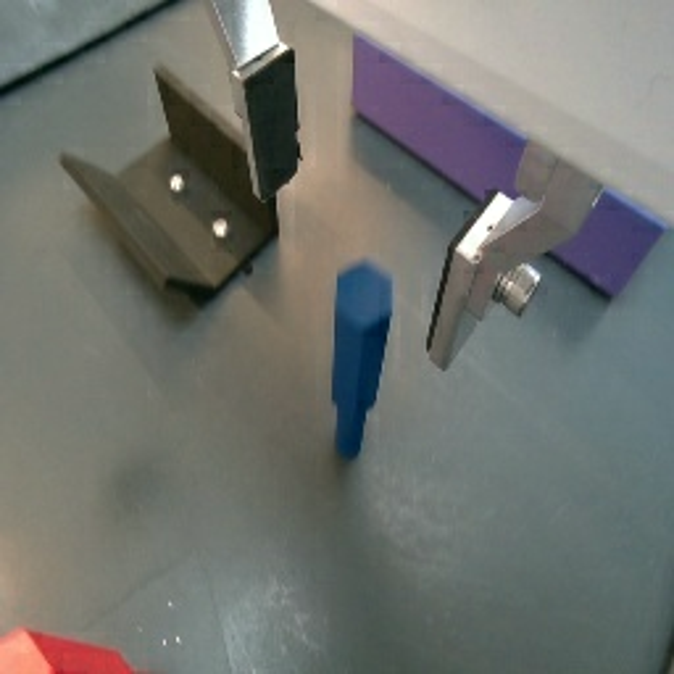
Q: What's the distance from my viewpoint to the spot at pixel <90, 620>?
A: ~189 mm
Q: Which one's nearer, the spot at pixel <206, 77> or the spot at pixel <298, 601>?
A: The spot at pixel <298, 601>
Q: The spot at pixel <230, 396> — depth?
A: ~239 mm
